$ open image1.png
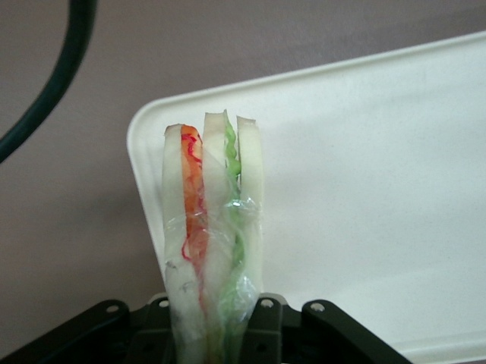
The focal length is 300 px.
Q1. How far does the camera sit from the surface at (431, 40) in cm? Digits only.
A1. 21.9

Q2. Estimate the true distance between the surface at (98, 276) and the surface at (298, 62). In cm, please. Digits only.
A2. 25.1

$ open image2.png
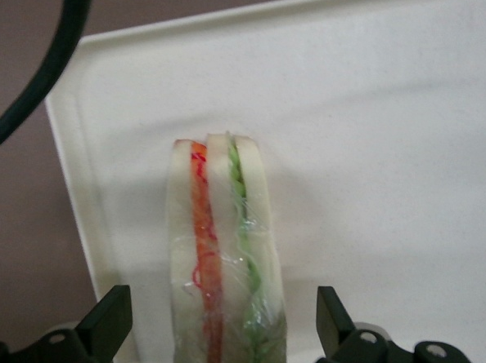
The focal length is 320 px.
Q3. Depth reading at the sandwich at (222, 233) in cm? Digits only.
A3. 14.0

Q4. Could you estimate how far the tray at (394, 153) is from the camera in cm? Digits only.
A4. 18.0

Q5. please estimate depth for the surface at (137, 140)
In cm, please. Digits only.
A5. 19.1

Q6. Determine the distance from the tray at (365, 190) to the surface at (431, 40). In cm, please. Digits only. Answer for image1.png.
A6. 12.3

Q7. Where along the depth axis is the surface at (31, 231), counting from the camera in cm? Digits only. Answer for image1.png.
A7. 25.8

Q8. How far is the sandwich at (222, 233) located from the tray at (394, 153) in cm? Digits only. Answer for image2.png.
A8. 11.1

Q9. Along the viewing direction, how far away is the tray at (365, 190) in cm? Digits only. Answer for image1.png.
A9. 24.2

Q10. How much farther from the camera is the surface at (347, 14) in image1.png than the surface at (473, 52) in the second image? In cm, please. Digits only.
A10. 5.0

